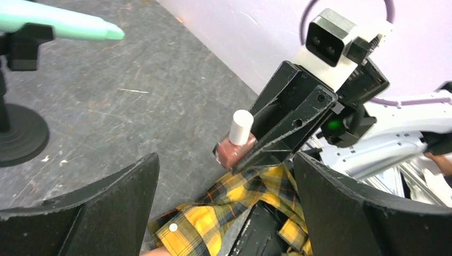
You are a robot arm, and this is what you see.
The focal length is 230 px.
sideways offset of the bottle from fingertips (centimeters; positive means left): -0.8
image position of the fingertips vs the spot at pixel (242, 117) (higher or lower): lower
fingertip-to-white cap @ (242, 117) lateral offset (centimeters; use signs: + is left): -1.2
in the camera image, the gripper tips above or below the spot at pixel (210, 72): below
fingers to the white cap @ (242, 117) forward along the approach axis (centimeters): 4.1
